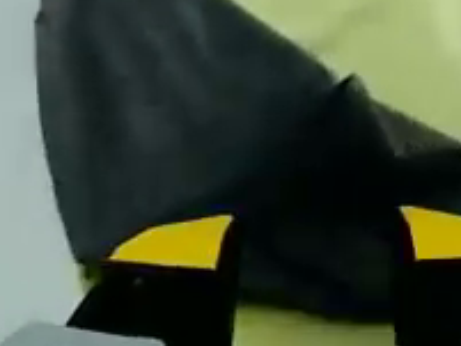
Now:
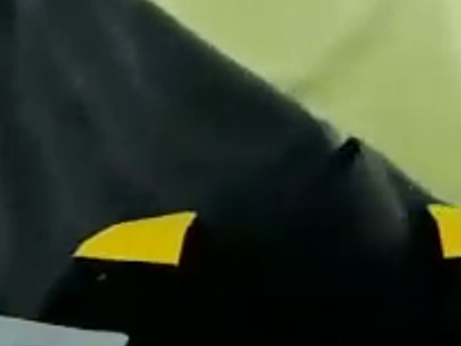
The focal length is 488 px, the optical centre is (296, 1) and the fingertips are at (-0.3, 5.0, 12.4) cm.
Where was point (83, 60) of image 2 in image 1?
[157, 21]
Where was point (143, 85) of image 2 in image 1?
[204, 39]
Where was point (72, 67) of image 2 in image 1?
[147, 26]
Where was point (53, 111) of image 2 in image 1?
[132, 55]
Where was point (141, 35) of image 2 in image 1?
[203, 6]
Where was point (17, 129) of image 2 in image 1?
[101, 66]
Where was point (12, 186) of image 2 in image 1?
[97, 103]
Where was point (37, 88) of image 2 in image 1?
[117, 40]
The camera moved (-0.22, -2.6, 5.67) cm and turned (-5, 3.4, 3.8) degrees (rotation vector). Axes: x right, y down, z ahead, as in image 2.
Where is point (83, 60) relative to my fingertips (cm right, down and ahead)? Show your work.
Same point in image 1: (157, 21)
Lens distortion: large, but it mostly cancels out here
Without the rotation = (157, 21) rotated by (5, -3.4, -3.8) degrees = (125, -11)
Parallax in y = -11 - 60 = -71 px
Pixels from centre = -11 - 1 = -12 px
Depth = (focal length × move down - pixels from centre × move ahead) / parallax = (488 × (-2.6) - (-12) × 5.67) / (-71) = (-1268.8 - (-68.04)) / (-71) = -1200.76 / (-71) = 16.9 cm
Right of the camera ≈ -7.9 cm
Down from the camera ≈ 2.2 cm
Offset = (right, down, depth) - fingertips = (-7.9, 2.2, 16.9) - (-0.3, 5.0, 12.4) = (-7.6, -2.8, 4.5) cm
Between the fingers? no
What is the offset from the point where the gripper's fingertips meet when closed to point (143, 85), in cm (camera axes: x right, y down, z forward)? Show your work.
Same point in image 1: (204, 39)
Lens distortion: small
Without the rotation = (204, 39) rotated by (5, -3.4, -3.8) degrees = (175, 4)
Parallax in y = 4 - 85 = -81 px
Pixels from centre = 4 - 1 = 3 px
Depth = (focal length × move down - pixels from centre × move ahead) / parallax = (488 × (-2.6) - 3 × 5.67) / (-81) = (-1268.8 - 17.01) / (-81) = -1285.81 / (-81) = 15.9 cm
Right of the camera ≈ -5.2 cm
Down from the camera ≈ 2.9 cm
Offset = (right, down, depth) - fingertips = (-5.2, 2.9, 15.9) - (-0.3, 5.0, 12.4) = (-4.9, -2.1, 3.5) cm
Between the fingers? no
